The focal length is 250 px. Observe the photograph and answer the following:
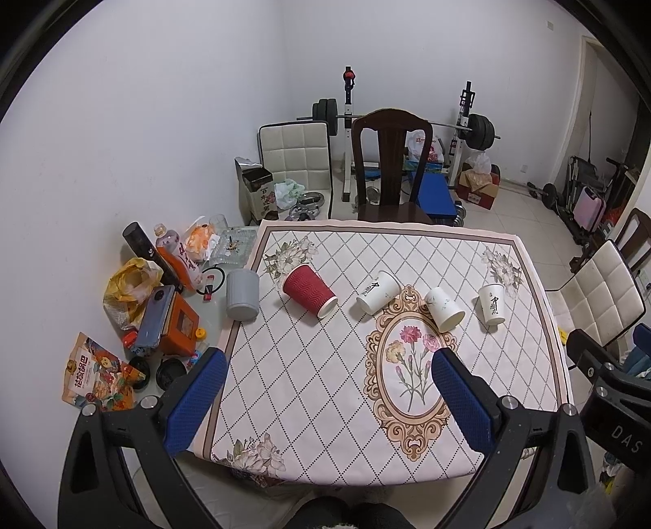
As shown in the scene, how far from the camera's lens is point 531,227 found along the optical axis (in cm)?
182.4

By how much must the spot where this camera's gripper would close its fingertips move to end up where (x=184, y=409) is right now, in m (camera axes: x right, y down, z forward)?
(-0.054, 0.016, -0.057)

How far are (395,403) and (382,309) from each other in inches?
8.95

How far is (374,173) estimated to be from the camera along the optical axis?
2.203 meters

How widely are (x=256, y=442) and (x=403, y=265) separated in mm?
568

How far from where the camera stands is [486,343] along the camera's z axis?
0.504 meters

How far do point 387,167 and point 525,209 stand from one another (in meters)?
1.988

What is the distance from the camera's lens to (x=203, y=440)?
0.405m

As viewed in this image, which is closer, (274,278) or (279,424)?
(279,424)

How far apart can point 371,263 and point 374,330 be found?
198mm

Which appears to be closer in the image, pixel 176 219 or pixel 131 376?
pixel 131 376

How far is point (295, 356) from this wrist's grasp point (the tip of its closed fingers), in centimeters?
42.9

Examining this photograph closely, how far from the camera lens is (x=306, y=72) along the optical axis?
5.155 ft

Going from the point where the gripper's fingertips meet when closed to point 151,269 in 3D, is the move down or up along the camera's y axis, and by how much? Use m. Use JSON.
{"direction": "up", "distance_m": 0.049}

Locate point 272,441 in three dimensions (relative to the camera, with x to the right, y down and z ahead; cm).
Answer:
(-10.9, 33.1, 41.2)

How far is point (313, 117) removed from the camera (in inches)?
65.21

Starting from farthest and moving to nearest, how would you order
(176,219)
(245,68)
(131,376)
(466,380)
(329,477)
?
(245,68), (176,219), (131,376), (329,477), (466,380)

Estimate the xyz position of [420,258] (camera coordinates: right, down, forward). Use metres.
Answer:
(0.267, -0.050, 0.678)

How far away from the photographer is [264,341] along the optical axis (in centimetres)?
55.4

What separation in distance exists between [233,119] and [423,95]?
66.20 inches

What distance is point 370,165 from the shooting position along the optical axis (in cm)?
228.3

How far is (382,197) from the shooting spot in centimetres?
132.6

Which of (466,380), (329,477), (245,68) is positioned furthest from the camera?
(245,68)

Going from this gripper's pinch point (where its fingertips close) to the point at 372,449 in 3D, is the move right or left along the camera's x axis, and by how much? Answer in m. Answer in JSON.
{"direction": "right", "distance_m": 0.088}

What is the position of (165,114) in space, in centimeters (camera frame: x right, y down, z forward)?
(-50.2, -50.3, 53.3)

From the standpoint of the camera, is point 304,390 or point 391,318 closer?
point 304,390

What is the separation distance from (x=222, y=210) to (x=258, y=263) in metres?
0.478
